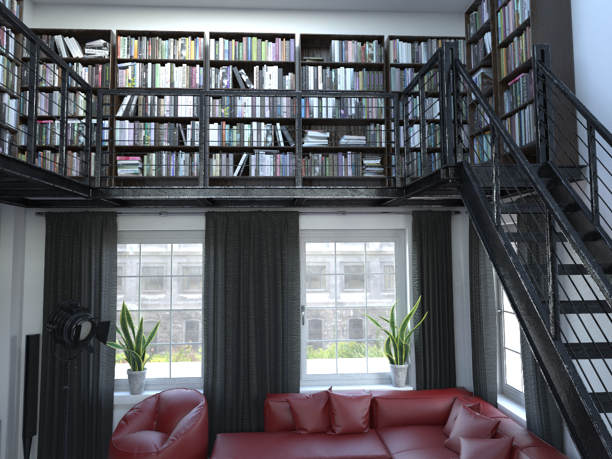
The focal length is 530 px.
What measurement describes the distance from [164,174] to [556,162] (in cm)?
341

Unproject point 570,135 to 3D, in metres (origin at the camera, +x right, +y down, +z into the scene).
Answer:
(1.79, -0.49, 3.58)

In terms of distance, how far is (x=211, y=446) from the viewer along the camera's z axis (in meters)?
5.05

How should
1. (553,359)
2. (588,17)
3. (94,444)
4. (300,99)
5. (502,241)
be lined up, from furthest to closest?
1. (94,444)
2. (300,99)
3. (588,17)
4. (502,241)
5. (553,359)

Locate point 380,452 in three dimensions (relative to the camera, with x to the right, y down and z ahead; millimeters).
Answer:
(601, 1975, 4278)

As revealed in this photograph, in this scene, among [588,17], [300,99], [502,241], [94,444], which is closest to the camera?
[502,241]

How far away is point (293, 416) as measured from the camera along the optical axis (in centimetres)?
473

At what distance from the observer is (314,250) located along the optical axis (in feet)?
18.2

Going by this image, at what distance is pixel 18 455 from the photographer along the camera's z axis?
5.05 meters

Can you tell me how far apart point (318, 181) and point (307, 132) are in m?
0.54

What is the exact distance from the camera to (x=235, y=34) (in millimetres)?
5280

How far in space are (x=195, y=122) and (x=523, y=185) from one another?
10.3ft

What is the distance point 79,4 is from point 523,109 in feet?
14.6

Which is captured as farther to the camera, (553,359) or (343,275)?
(343,275)

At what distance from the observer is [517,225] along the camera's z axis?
4231mm

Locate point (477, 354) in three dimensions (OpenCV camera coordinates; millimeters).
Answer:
(1632, 1395, 5046)

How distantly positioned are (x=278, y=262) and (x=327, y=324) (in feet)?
2.87

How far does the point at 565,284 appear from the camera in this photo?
12.3ft

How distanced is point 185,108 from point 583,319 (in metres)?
3.85

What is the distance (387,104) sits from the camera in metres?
5.41

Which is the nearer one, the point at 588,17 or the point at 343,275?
the point at 588,17

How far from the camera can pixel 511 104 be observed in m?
4.00

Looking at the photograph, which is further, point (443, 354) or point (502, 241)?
point (443, 354)
